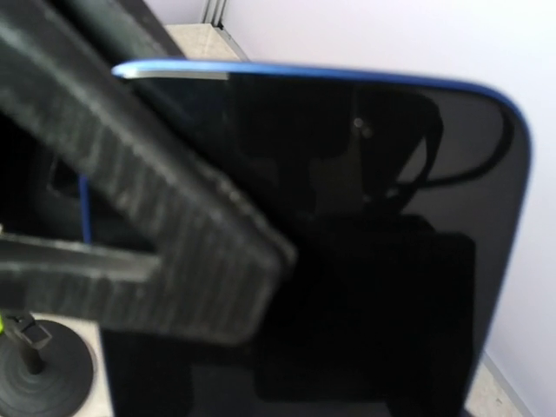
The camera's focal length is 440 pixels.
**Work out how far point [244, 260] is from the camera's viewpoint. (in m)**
0.057 m

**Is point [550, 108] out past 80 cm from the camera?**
no

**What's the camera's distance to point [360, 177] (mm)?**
70 mm

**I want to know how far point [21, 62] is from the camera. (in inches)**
2.0 in

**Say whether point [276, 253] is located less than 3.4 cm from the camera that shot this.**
no

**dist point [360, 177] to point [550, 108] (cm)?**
52.3 cm

